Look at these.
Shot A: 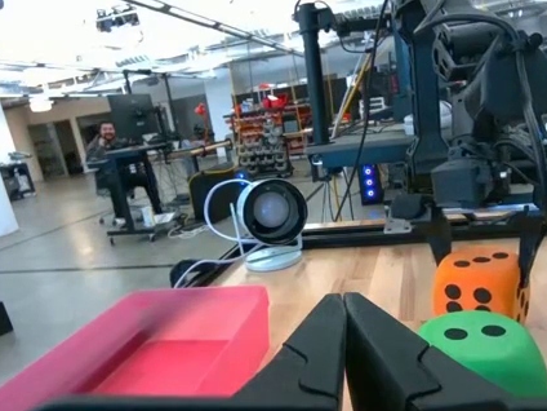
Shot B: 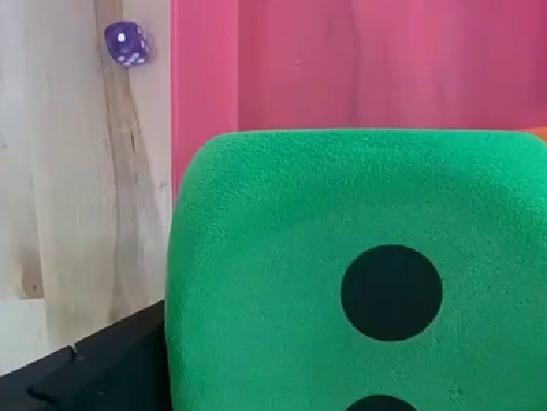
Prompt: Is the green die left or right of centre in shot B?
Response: right

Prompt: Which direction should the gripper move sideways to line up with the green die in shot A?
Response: right

